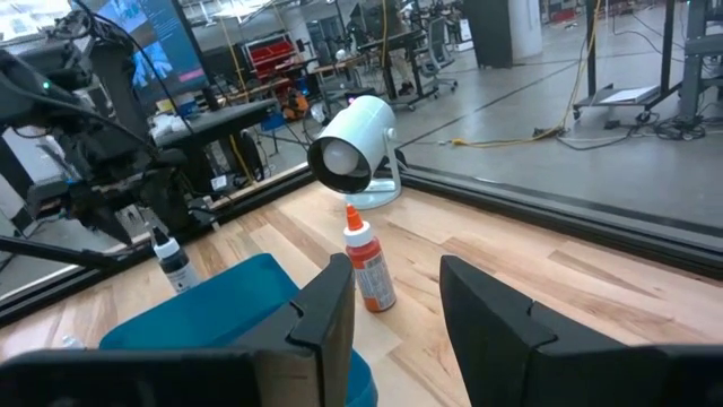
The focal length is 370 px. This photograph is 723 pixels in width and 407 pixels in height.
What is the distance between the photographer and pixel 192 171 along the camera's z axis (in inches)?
49.27

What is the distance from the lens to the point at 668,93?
2622mm

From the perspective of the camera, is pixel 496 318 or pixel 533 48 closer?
pixel 496 318

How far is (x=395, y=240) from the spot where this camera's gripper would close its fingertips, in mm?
407

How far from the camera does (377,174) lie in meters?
0.71

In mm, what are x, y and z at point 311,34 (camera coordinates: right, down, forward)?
(-561, -1865, 3984)

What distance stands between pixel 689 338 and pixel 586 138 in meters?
2.85

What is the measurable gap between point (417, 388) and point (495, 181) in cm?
237.6

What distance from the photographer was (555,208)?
0.45 metres

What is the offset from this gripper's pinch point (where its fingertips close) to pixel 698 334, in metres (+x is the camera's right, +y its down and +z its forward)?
(0.244, 0.079, 0.167)

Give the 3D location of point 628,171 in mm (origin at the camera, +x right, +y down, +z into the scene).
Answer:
(1574, -205, 2153)

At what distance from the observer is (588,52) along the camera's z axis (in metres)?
3.36

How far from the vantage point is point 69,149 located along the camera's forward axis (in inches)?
17.57

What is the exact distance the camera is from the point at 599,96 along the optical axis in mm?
2940

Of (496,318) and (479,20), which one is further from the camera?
(479,20)

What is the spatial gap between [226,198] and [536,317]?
84.1 cm

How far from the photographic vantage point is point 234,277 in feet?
1.40

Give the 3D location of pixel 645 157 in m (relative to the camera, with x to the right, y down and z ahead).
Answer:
(1.743, -0.297, 2.240)

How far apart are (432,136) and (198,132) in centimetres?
268.9

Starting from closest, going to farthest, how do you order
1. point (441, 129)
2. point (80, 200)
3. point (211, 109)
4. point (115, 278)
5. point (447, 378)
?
1. point (447, 378)
2. point (80, 200)
3. point (115, 278)
4. point (211, 109)
5. point (441, 129)

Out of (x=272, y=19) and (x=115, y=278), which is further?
(x=272, y=19)

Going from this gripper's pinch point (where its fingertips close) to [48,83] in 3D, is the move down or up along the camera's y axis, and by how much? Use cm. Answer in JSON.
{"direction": "up", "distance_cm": 15.3}

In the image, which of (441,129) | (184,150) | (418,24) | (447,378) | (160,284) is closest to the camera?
(447,378)

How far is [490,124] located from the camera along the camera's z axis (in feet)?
11.41

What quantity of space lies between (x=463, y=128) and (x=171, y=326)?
11.536ft

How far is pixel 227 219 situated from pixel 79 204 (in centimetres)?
33.9

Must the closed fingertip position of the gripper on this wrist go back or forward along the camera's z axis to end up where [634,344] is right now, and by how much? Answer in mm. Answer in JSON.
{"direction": "forward", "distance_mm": 173}
